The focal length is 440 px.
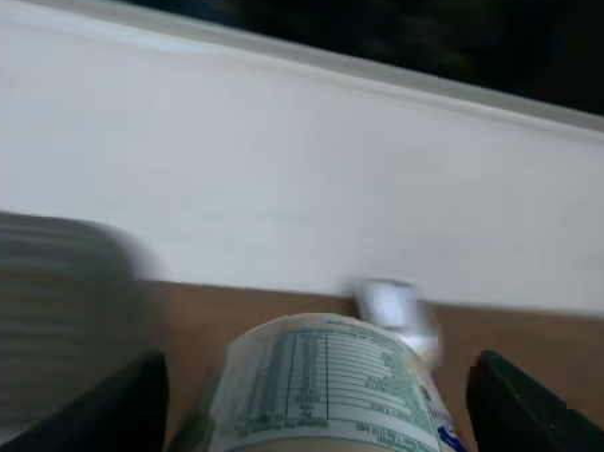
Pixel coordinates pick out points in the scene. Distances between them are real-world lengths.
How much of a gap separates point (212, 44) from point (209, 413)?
479 mm

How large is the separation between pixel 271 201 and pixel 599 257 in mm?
619

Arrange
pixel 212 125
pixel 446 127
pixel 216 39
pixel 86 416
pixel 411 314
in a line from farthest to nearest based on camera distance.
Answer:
pixel 411 314 → pixel 446 127 → pixel 212 125 → pixel 216 39 → pixel 86 416

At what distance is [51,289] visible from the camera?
557 mm

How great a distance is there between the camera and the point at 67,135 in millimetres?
520

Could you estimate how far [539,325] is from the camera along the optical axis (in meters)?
0.815

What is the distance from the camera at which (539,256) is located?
753mm

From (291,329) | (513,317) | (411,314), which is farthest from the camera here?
(513,317)

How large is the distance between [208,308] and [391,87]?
15.90 inches

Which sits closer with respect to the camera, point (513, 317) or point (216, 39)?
point (216, 39)

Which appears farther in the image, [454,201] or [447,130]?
[454,201]

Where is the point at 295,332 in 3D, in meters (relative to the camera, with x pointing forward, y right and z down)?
(0.093, -0.001, 0.023)

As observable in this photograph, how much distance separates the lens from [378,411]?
7.2cm

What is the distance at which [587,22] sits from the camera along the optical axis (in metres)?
0.558

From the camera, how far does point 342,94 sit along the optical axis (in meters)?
0.531

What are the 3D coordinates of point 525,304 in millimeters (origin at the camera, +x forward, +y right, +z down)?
(832, 435, 152)

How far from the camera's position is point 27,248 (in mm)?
590

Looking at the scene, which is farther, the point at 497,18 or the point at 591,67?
the point at 591,67

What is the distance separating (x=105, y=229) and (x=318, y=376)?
1.943 feet

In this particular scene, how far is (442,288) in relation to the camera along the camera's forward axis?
30.29 inches

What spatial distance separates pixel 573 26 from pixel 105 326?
0.722m

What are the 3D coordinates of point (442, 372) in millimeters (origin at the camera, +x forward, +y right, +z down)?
(667, 217, 227)

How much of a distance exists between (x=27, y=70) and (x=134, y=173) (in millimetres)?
157
